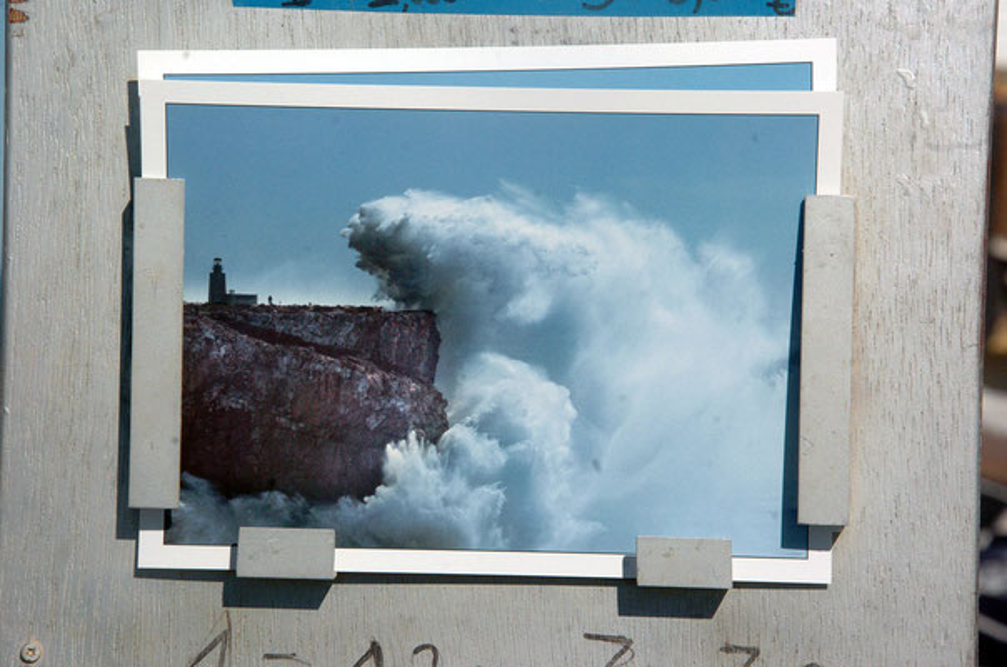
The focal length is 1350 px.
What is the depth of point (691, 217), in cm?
29.5
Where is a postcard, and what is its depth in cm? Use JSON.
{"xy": [492, 317], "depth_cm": 29.6}
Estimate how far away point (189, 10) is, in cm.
29.8
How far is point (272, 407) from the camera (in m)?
0.30
